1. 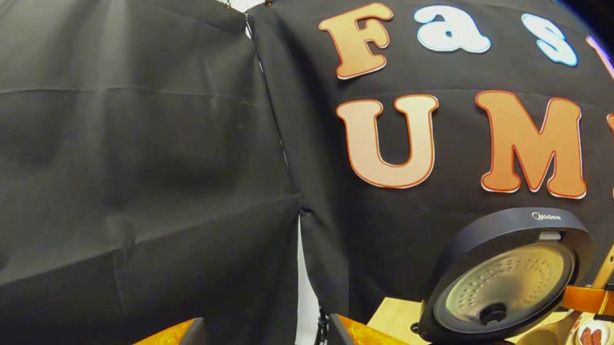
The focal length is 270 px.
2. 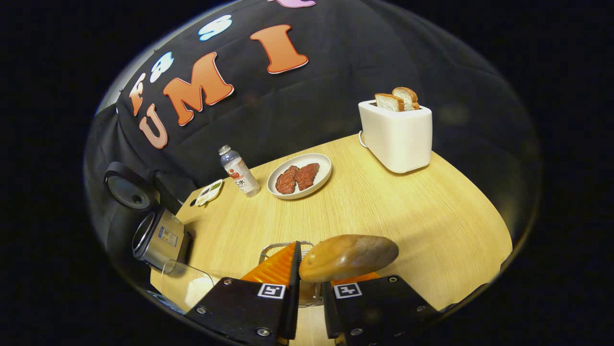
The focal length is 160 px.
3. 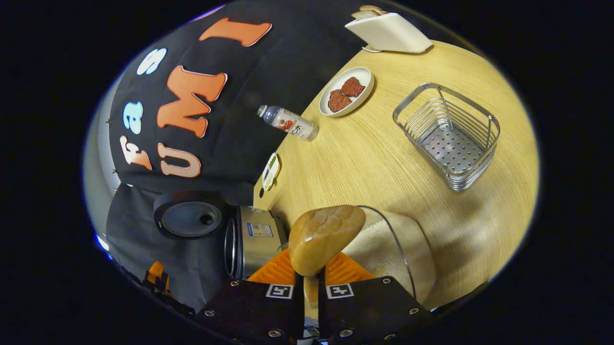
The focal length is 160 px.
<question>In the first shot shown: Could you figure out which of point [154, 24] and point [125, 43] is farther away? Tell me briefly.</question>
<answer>My answer is point [154, 24].</answer>
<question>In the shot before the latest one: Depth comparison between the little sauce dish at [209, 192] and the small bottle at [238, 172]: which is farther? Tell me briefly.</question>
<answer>The little sauce dish.</answer>
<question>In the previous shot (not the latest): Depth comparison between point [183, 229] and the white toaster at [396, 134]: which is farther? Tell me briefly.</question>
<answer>Point [183, 229], by depth.</answer>
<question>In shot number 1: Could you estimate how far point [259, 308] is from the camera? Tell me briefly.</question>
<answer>The camera is 31.7 inches from point [259, 308].</answer>
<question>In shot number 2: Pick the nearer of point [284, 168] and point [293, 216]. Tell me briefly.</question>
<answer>It's point [293, 216].</answer>
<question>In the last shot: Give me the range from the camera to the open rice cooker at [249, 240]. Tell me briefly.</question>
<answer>The camera is 11.4 inches from the open rice cooker at [249, 240].</answer>
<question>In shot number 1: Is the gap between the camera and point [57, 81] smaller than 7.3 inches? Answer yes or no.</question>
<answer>no</answer>
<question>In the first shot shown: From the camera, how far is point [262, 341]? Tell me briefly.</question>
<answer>The depth is 33.7 inches.</answer>
